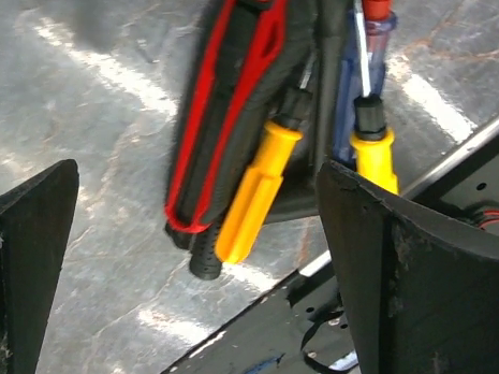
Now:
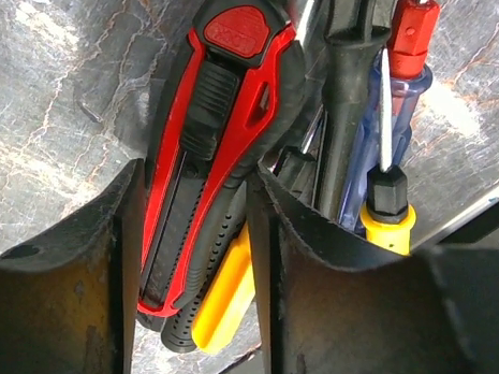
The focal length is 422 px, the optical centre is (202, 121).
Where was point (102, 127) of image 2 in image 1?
[155, 67]
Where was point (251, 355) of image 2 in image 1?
[264, 297]
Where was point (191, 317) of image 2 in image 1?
[215, 237]
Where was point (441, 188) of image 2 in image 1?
[426, 136]
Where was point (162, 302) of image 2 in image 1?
[191, 218]
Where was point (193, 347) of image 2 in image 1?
[217, 273]
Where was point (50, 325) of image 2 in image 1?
on the gripper
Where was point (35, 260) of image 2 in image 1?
on the gripper
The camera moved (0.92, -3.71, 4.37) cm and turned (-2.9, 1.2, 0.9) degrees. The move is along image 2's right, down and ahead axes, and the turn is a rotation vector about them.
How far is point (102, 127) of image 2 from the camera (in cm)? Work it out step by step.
Same point in image 1: (155, 67)
Lens distortion: small
Corrected for the turn = (155, 67) rotated by (2.9, -1.2, -0.9) degrees = (145, 46)
Parallax in y = 46 - 127 = -81 px
Pixels from centre = 46 - 121 = -75 px
Depth = (focal length * move down - pixels from centre * move ahead) / parallax = (422 * (-3.71) - (-75) * 4.37) / (-81) = (-1565.62 - (-327.75)) / (-81) = -1237.87 / (-81) = 15.3 cm
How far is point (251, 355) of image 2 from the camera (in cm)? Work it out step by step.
Same point in image 1: (264, 297)
Lens distortion: small
Corrected for the turn = (264, 297) rotated by (2.9, -1.2, -0.9) degrees = (256, 271)
Parallax in y = 271 - 355 = -84 px
Pixels from centre = 271 - 121 = 150 px
Depth = (focal length * move down - pixels from centre * move ahead) / parallax = (422 * (-3.71) - 150 * 4.37) / (-84) = (-1565.62 - 655.5) / (-84) = -2221.12 / (-84) = 26.4 cm
